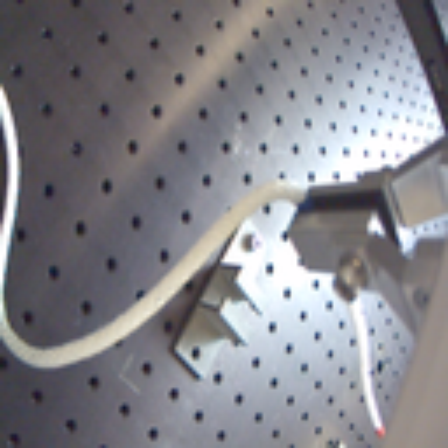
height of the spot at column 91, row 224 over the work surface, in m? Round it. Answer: Measured up from the work surface, the spot at column 91, row 224 is at 0.00 meters.
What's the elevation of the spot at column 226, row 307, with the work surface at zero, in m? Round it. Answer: The spot at column 226, row 307 is 0.03 meters above the work surface.
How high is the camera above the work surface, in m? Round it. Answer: The camera is 0.20 meters above the work surface.
